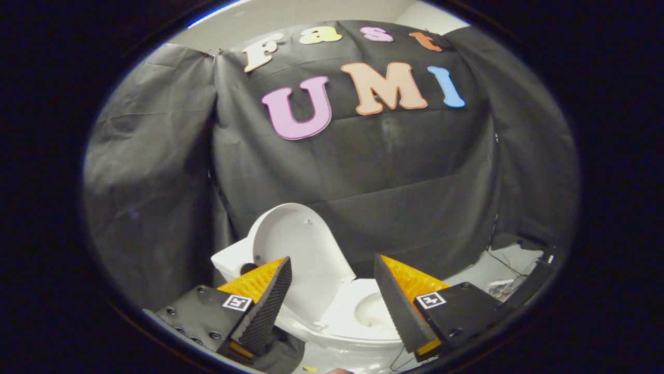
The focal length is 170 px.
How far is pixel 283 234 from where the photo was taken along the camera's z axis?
1.358ft

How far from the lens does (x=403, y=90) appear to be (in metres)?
0.560

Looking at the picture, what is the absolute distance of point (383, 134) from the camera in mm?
645

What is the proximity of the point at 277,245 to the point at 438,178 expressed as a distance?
28.77 inches

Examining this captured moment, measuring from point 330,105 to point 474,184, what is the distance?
2.776 ft

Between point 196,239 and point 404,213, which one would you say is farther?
point 404,213

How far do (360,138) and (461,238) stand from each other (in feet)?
2.628

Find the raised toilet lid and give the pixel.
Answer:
(295,249)

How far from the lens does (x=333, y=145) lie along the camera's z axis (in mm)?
667

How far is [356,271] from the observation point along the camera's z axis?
2.558 feet

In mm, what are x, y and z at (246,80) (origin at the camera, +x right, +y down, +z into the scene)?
(-466, -680, 597)

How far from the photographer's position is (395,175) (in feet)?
2.262

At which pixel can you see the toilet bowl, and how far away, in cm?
(363, 311), 41.0 cm

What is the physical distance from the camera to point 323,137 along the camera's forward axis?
26.00 inches

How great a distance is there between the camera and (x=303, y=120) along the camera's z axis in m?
0.641

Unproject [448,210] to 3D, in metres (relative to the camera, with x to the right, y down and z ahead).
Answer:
(0.566, 0.096, 0.714)

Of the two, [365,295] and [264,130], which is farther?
[264,130]

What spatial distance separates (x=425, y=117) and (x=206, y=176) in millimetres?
1056

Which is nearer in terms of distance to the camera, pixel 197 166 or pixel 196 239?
pixel 196 239
